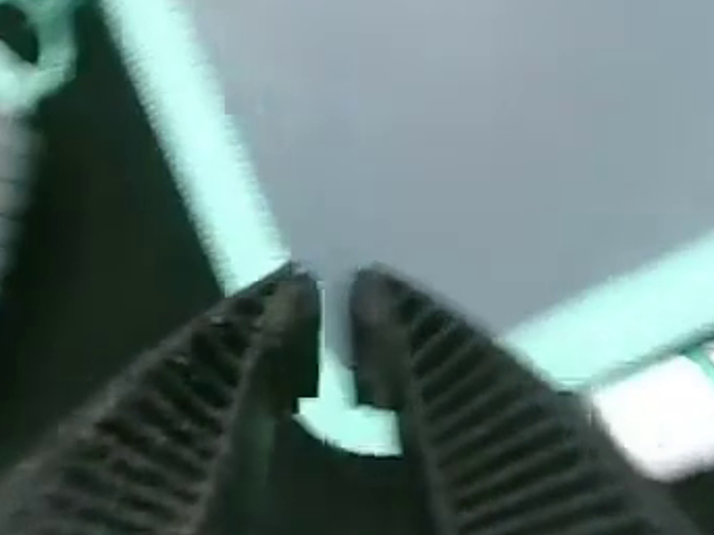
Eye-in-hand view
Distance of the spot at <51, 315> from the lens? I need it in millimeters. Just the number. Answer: 181
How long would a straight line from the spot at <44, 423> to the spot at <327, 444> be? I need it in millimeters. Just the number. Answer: 52
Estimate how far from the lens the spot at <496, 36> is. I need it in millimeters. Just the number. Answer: 200
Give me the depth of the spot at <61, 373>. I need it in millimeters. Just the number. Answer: 180
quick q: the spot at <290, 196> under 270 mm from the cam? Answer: yes
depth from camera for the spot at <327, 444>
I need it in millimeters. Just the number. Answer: 182
